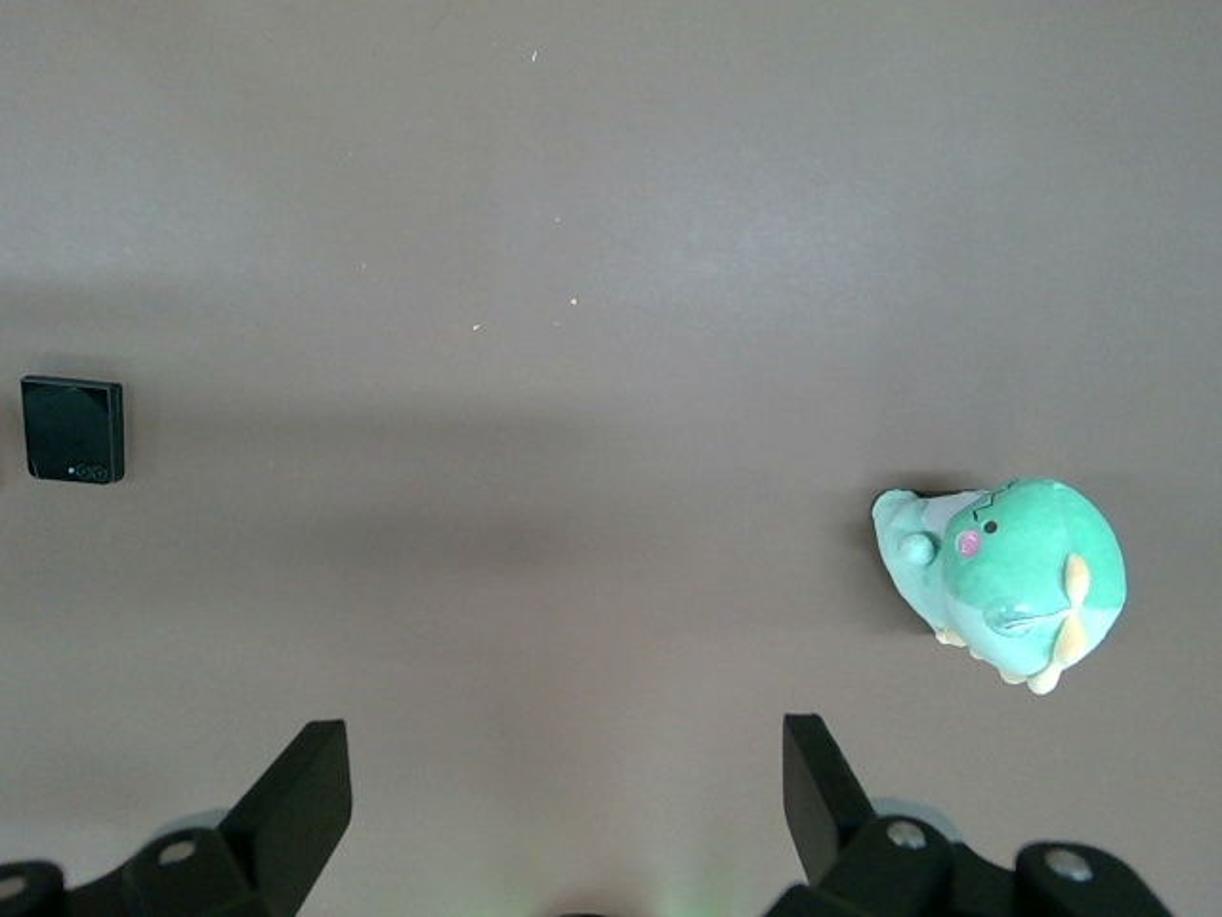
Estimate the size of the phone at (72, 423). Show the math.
Physical span ~ 8.4 cm
Endpoints: (72, 379), (72, 480)
Apparent span = 480 - 379 = 101 px
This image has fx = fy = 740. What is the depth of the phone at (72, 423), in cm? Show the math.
Depth = focal length * physical span / apparent span = 740 * 8.4 / 101 = 61.5 cm
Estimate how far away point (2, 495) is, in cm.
62.2
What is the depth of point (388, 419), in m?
0.601
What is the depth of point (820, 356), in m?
0.583
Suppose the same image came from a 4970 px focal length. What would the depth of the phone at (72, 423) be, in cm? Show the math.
Depth = focal length * physical span / apparent span = 4970 * 8.4 / 101 = 413.3 cm
